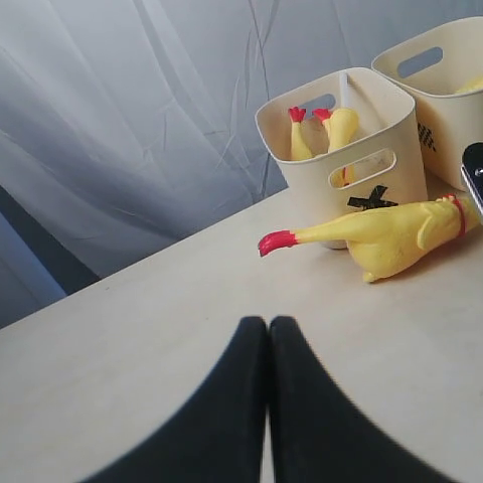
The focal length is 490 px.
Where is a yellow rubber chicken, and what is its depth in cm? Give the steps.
Location: (387, 238)
Edge pixels: (363, 211), (379, 277)
Size in pixels = sqrt((379 - 363)^2 + (277 - 211)^2) = 68 px
Actual size: about 7.7 cm
Depth = focal length * actual size / size in pixels = 490 * 7.7 / 68 = 55.5 cm
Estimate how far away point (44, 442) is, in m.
0.558
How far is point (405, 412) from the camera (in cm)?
43.3
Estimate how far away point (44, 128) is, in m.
0.873
